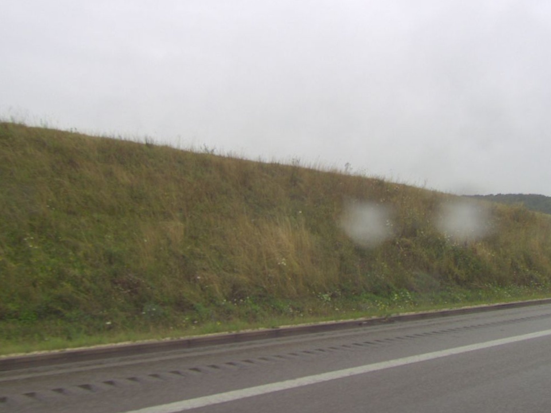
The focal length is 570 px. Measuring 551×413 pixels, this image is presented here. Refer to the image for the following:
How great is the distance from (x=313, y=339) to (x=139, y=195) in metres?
8.37

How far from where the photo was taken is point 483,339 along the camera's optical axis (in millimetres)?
9863

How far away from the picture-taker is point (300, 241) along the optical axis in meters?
17.5

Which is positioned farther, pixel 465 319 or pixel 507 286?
pixel 507 286

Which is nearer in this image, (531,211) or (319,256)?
(319,256)

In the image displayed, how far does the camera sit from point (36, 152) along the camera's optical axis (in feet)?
52.1

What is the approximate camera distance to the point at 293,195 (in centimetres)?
2169

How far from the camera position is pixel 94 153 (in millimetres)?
17295

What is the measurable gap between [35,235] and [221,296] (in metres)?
4.49

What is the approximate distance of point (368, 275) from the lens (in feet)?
58.6

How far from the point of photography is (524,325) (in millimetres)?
11860

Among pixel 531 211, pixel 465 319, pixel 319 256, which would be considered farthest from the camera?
pixel 531 211

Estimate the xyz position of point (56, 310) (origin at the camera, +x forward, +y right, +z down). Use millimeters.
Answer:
(10984, -4333, 1983)

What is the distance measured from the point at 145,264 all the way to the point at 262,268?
11.1ft

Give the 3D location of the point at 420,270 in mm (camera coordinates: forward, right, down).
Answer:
(20230, 5126, 2207)

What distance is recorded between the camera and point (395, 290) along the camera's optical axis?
18.2 m

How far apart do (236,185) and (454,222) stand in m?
12.7

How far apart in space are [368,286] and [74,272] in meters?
9.29

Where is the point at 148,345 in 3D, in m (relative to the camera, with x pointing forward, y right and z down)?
(8.83, -2.02, 2.12)

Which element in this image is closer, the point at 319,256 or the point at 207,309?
the point at 207,309

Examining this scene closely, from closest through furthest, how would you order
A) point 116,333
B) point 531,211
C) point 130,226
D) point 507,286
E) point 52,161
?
point 116,333, point 130,226, point 52,161, point 507,286, point 531,211

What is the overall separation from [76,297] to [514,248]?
20.8 meters

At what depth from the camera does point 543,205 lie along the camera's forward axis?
120 ft
